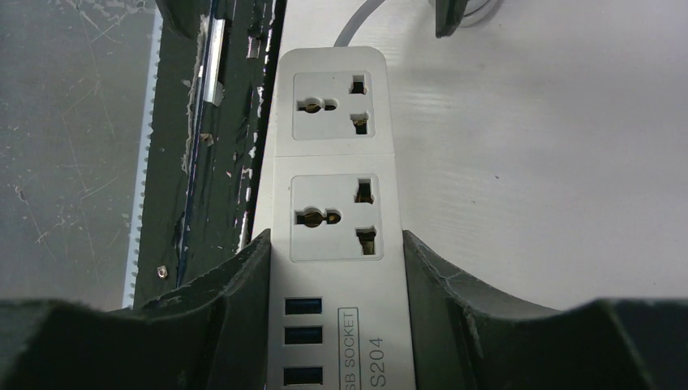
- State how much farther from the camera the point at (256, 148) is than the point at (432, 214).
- 48 mm
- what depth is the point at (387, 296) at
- 120 mm
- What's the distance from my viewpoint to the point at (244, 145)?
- 285 mm
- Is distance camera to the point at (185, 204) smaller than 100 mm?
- no
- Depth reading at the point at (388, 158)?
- 138 mm
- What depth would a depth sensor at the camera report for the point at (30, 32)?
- 381 mm
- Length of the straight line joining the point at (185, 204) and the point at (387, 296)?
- 240 mm
